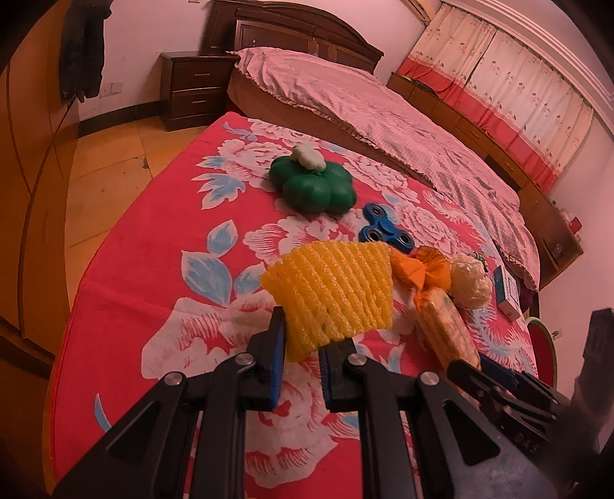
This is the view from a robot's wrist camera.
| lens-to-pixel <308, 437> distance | 11 centimetres. |
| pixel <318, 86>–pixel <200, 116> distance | 81 centimetres. |
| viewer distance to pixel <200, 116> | 124 centimetres. |
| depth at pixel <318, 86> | 94 centimetres. |
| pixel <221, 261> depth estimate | 17 centimetres. |
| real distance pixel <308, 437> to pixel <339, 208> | 20 centimetres. |
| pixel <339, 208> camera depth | 23 centimetres. |
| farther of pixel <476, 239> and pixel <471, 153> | Pixel <471, 153>. |
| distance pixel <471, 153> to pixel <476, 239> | 180 centimetres. |
